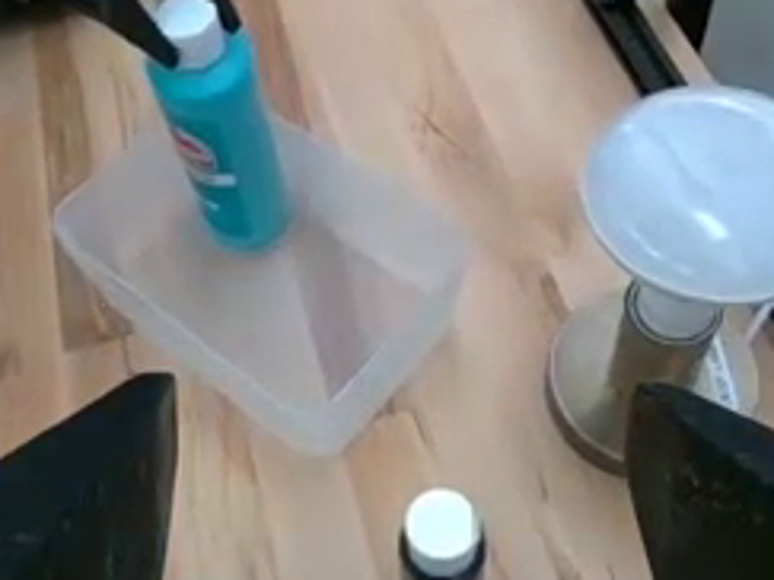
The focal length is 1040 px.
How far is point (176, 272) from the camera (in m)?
0.58
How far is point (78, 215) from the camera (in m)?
0.56
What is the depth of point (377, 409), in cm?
51.2
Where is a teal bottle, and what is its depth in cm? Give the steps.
Position in the image: (215, 138)
Endpoints: (174, 132), (267, 109)
Apparent size = sqrt((267 - 174)^2 + (132 - 109)^2) = 96 px
Actual size ≈ 4.5 cm
Distance = focal length * actual size / apparent size = 1040 * 4.5 / 96 = 48.8 cm
